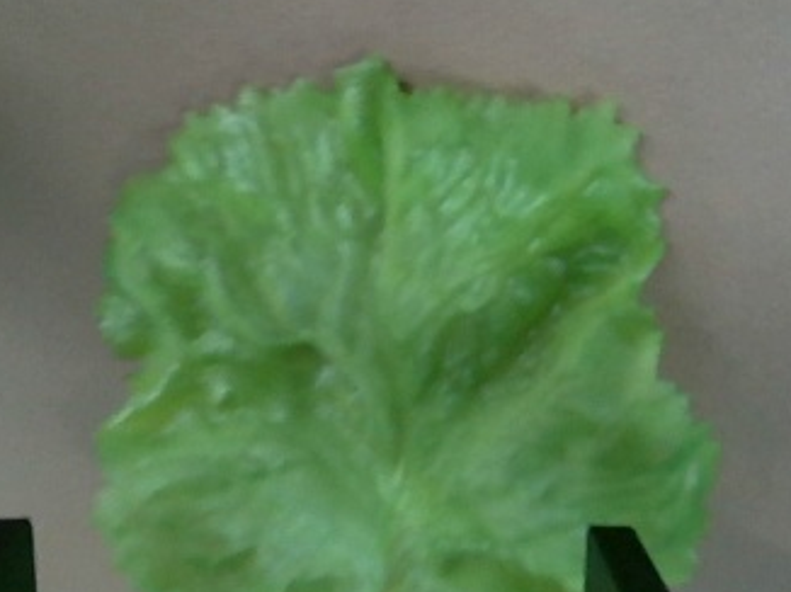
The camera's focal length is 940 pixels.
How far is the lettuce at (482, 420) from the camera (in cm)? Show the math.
Real size ≈ 11.1 cm
Edges: (110, 420), (692, 420)
Apparent size = 692 − 110 = 582 px
Distance from the camera = focal length × real size ÷ apparent size = 940 × 11.1 ÷ 582 = 17.9 cm
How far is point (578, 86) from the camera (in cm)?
16.3
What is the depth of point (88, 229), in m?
0.193
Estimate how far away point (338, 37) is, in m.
0.171
